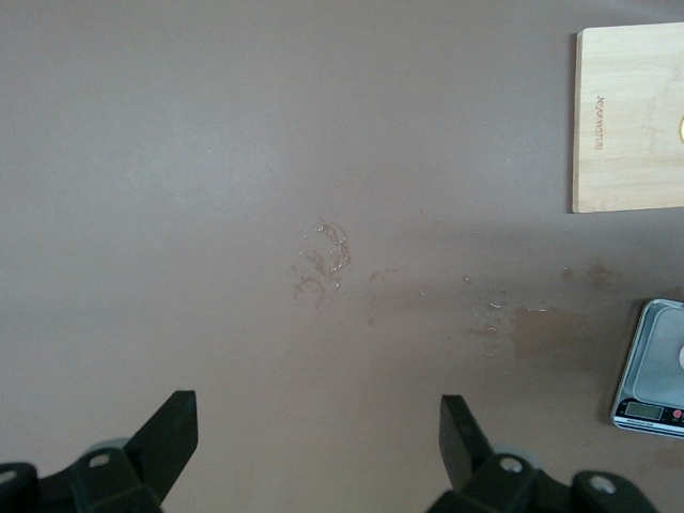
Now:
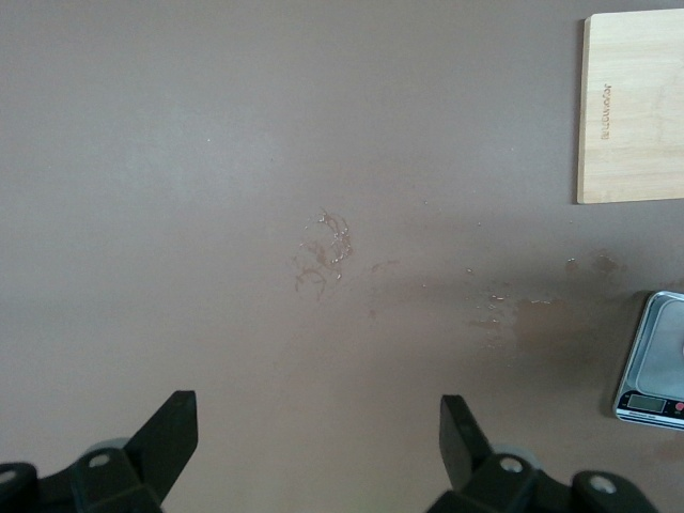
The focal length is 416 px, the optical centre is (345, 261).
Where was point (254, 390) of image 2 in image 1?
[254, 398]
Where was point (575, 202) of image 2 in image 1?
[570, 211]
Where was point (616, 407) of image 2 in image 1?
[613, 415]
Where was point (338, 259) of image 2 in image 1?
[336, 268]
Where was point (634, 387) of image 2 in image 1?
[631, 395]
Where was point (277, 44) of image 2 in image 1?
[276, 57]
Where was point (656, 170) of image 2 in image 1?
[650, 180]
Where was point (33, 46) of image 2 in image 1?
[38, 60]
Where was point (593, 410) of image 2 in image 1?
[591, 418]
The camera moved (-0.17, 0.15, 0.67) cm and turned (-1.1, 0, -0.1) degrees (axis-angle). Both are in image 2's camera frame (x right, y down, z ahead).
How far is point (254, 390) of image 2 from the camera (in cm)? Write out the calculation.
Same point in image 1: (254, 398)
Lens distortion: small
With the camera's turn undone = (254, 398) rotated by (1.1, 0, 0.1) degrees = (254, 389)
Shift in y = 389 - 390 = -1 px, too small to triangulate
Depth by eye ≈ 62.0 cm
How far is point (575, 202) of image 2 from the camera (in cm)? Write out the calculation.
Same point in image 1: (570, 211)
Lens distortion: small
With the camera's turn undone = (570, 211) rotated by (1.1, 0, 0.1) degrees = (571, 203)
Shift in x = 571 - 575 = -4 px, too small to triangulate
Depth by eye ≈ 57.9 cm
